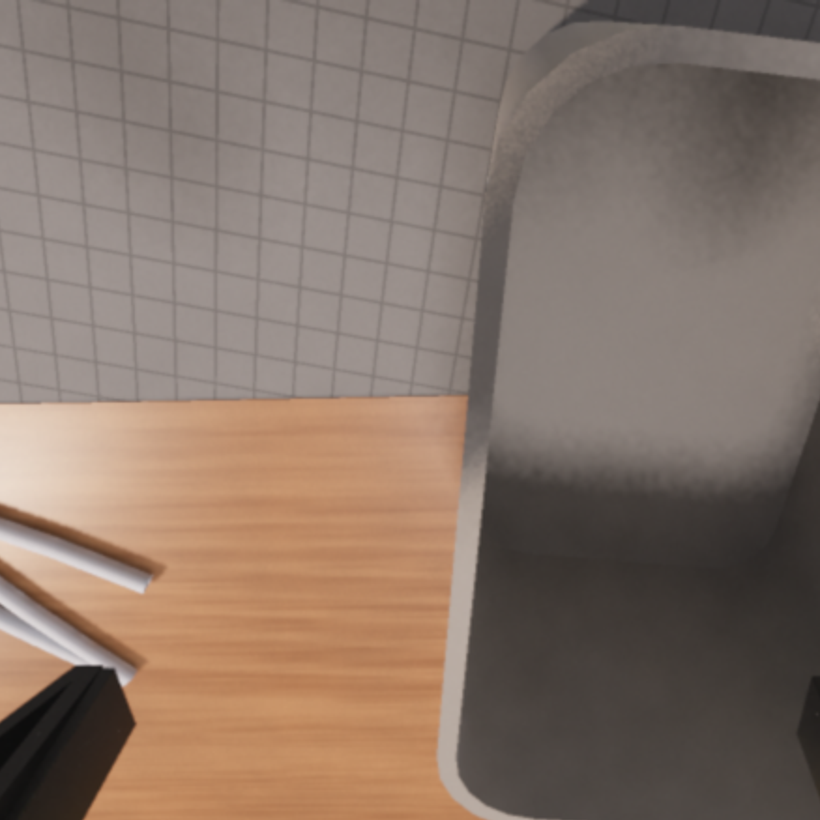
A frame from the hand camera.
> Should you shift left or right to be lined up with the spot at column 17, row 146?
left
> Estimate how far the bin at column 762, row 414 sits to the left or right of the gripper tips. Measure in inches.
2.8 inches to the right
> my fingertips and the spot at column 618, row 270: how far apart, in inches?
4.5 inches
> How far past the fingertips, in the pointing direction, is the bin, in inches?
4.2 inches
